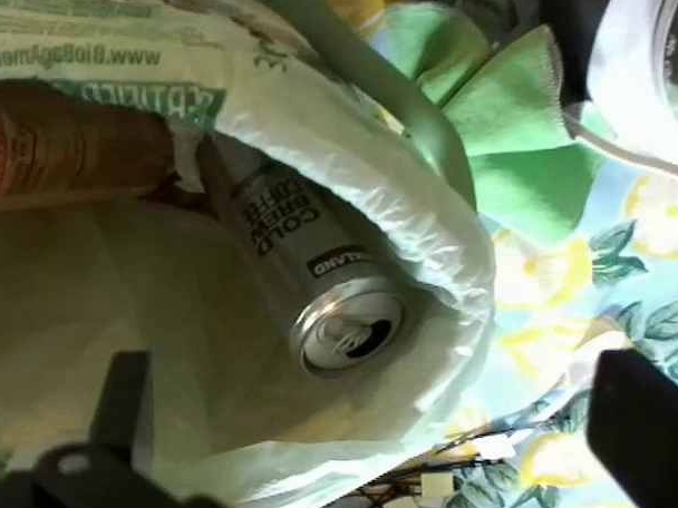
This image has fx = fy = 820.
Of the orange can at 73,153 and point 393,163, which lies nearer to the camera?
point 393,163
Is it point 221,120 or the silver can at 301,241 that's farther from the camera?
silver can at 301,241
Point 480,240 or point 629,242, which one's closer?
point 480,240
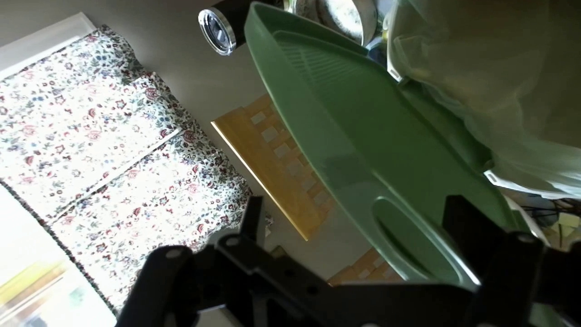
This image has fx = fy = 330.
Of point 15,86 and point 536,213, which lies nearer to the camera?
point 536,213
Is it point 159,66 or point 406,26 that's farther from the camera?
point 159,66
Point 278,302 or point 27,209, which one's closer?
point 278,302
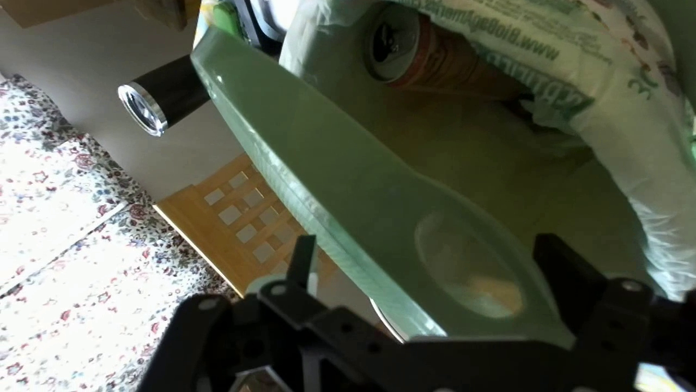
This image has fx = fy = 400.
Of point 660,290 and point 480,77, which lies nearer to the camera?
point 660,290
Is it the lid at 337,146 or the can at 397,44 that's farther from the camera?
can
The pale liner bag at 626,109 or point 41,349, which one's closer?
pale liner bag at 626,109
